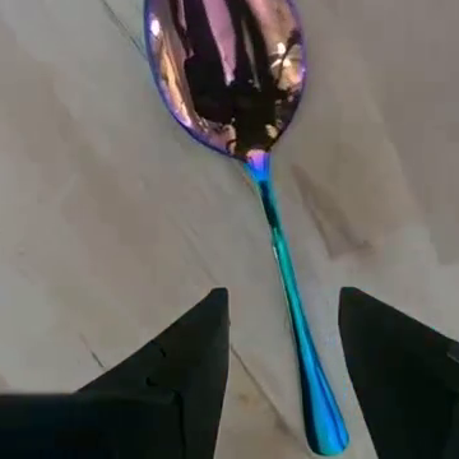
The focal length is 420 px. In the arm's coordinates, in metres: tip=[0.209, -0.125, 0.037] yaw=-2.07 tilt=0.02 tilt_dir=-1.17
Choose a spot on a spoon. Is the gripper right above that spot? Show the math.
Spoon: at (244, 121)
Where the gripper would land: (270, 238)
Error right in the picture ≈ -0.010 m
Error up in the picture ≈ 0.043 m
Picture right, in the arm's axes = (cos(yaw), sin(yaw)) = (cos(-2.07), sin(-2.07)) = (-0.479, -0.878)
Picture up, in the arm's axes = (-sin(yaw), cos(yaw)) = (0.878, -0.479)
Move = error right * picture right + error up * picture up = -0.010 * (-0.479, -0.878) + 0.043 * (0.878, -0.479) = (0.043, -0.012) m
Goal = tip + move = (0.209, -0.125) + (0.043, -0.012) = (0.252, -0.137) m
Length of the move = sqrt(0.043^2 + (-0.012)^2) = 0.045 m
Lined up (within 0.02 m)? 0.045 >= 0.02, so no
